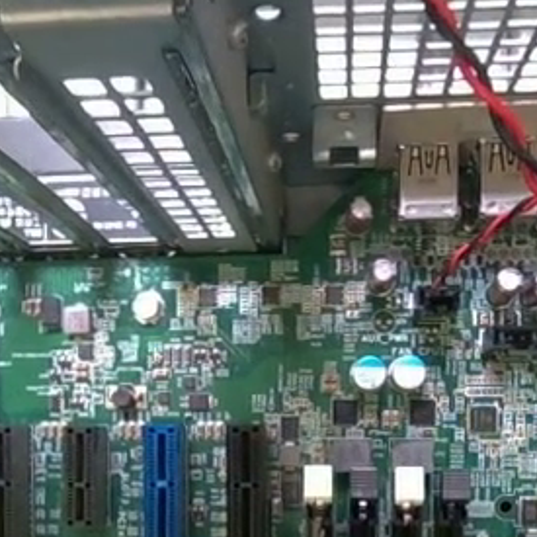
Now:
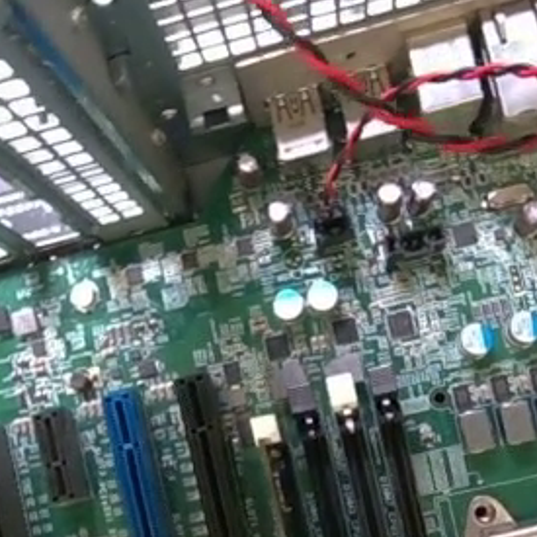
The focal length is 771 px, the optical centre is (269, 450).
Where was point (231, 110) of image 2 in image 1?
[363, 152]
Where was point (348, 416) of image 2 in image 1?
[407, 510]
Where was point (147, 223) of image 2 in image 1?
[234, 245]
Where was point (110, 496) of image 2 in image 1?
[128, 528]
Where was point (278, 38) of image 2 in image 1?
[438, 90]
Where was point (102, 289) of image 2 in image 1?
[168, 304]
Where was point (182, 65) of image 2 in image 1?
[325, 94]
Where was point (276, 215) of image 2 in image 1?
[380, 274]
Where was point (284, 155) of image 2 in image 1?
[404, 211]
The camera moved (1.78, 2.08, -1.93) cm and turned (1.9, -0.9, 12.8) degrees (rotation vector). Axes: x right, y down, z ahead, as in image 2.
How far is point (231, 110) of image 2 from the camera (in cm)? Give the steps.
Match in image 1: (363, 152)
Lens distortion: small
Without the rotation = (363, 152) rotated by (-1.9, 0.9, -12.8) degrees = (309, 166)
Parallax in x = 309 - 231 = 78 px
Pixels from centre = 309 - 269 = 40 px
Depth = (focal length * move right - pixels from centre * move ahead) / parallax = (771 * 1.78 - 40 * (-1.93)) / 78 = (1372.38 - (-77.2)) / 78 = 1449.58 / 78 = 18.6 cm
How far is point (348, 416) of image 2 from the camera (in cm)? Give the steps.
Match in image 1: (407, 510)
Lens distortion: small
Without the rotation = (407, 510) rotated by (-1.9, 0.9, -12.8) degrees = (433, 502)
Parallax in y = 502 - 416 = 86 px
Pixels from centre = 502 - 450 = 52 px
Depth = (focal length * move down - pixels from centre * move ahead) / parallax = (771 * 2.08 - 52 * (-1.93)) / 86 = (1603.68 - (-100.36)) / 86 = 1704.04 / 86 = 19.8 cm
